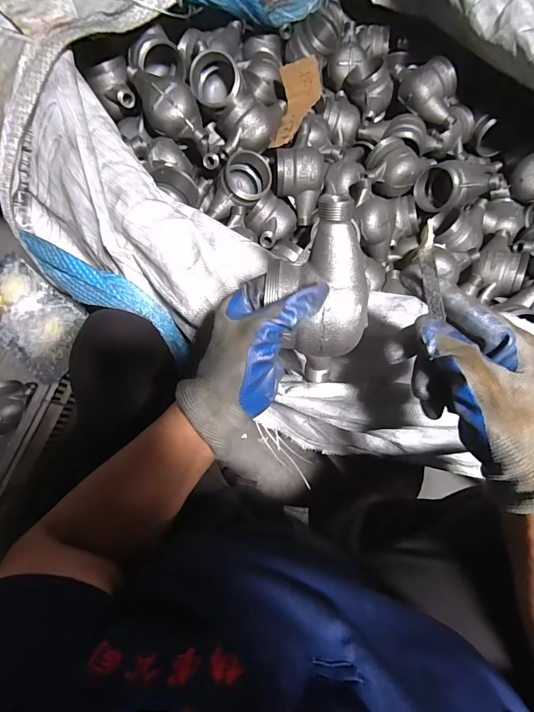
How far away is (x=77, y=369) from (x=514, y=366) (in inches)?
15.99

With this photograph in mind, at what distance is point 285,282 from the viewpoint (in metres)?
0.286

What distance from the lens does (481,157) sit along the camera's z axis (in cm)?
75.8

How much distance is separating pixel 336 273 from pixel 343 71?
0.702 metres

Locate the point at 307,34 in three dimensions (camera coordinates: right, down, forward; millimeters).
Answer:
(74, -585, 674)

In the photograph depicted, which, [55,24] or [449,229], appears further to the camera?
[449,229]

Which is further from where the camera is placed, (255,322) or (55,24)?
(55,24)

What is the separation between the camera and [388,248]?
2.178 feet

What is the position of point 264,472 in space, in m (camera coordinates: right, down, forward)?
(-0.005, 0.251, 0.794)

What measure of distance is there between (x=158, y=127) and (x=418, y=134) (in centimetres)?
45.8

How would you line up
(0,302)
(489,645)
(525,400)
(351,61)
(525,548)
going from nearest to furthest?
(525,400), (525,548), (489,645), (0,302), (351,61)

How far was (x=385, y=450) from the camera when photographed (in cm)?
58.0

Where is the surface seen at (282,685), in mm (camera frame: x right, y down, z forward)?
(8, 160, 180)

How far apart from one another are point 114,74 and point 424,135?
0.542 m

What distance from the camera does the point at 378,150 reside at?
667mm

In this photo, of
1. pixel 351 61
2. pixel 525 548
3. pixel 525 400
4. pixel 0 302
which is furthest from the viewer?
pixel 351 61

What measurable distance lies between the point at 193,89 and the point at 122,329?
437mm

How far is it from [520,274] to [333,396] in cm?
43.0

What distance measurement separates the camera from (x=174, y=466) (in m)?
0.284

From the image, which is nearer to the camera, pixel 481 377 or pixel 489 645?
pixel 481 377

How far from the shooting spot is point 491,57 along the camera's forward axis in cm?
61.3

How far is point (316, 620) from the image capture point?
21.4 cm

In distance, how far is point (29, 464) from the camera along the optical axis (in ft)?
1.969
